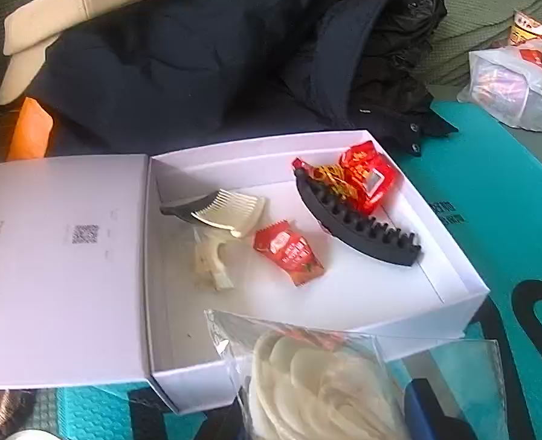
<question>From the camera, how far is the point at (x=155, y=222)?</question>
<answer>33.3 centimeters</answer>
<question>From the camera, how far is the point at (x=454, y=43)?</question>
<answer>72.7 centimeters</answer>
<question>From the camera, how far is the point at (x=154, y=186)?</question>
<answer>36.5 centimeters</answer>
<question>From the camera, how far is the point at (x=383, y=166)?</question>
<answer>33.7 centimeters</answer>
